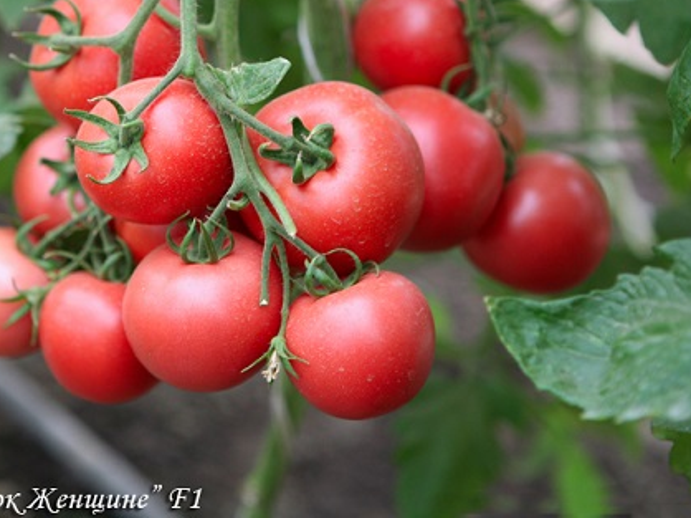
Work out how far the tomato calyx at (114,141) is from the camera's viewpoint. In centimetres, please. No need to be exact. 58 cm
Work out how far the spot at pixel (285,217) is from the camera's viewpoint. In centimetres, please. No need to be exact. 59 cm
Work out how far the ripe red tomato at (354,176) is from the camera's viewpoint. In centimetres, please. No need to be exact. 60 cm
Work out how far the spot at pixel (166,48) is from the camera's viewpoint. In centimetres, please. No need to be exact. 65 cm
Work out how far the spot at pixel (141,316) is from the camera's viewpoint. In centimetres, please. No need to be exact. 62 cm
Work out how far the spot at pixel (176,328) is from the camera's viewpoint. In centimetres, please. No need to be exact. 61 cm
